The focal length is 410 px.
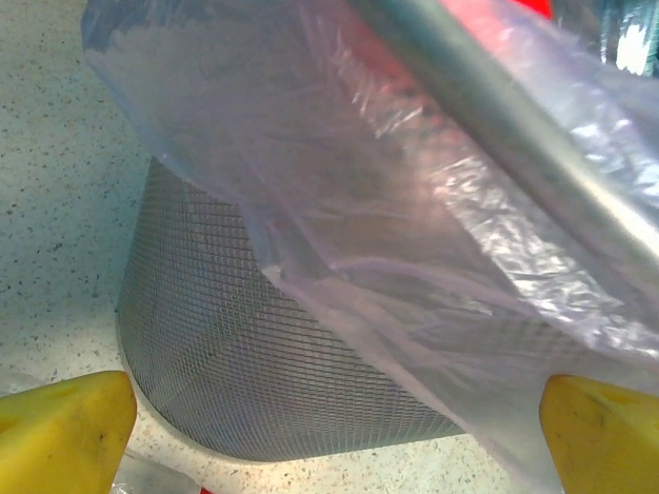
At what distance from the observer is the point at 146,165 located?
14.09 inches

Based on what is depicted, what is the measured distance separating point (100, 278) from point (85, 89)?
0.192 meters

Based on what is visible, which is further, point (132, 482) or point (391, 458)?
point (391, 458)

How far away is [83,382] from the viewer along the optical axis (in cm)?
8.3

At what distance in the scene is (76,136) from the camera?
0.336m

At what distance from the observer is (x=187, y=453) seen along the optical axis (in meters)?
0.260

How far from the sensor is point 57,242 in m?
0.286

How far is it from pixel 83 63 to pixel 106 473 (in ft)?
1.348

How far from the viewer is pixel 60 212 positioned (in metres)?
0.297

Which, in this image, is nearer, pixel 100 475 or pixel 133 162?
pixel 100 475

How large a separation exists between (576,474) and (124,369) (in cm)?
26.3

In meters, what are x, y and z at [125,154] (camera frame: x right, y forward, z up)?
(-0.177, 0.353, 0.080)

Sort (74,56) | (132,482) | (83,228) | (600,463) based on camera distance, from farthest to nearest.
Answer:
(74,56) > (83,228) > (132,482) > (600,463)

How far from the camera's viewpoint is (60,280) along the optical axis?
274 millimetres

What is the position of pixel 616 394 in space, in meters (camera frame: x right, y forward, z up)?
(0.055, 0.078, -0.028)

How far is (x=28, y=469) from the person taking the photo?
0.064 m

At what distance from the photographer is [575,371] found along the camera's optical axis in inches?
3.53

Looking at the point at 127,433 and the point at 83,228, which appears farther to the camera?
the point at 83,228

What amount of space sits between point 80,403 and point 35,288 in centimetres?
23.7

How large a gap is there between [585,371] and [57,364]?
0.910ft

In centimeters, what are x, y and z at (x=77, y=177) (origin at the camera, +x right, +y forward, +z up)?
(-19.7, 31.8, 5.4)

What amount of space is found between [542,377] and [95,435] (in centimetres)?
9.7

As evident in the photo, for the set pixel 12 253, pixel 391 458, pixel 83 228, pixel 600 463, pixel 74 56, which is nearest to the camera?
pixel 600 463
